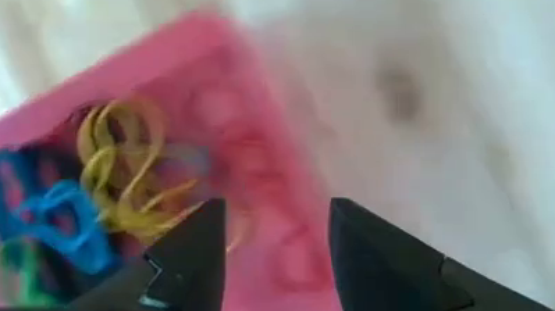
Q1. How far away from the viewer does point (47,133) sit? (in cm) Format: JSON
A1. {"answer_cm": 28.5}

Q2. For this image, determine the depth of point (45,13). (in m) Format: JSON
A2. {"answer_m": 0.287}

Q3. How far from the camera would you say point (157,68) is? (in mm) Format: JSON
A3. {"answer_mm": 280}

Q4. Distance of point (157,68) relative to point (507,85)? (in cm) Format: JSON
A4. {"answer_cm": 20.2}

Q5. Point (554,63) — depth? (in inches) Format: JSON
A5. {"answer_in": 9.5}

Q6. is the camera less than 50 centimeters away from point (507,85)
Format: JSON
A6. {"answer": true}

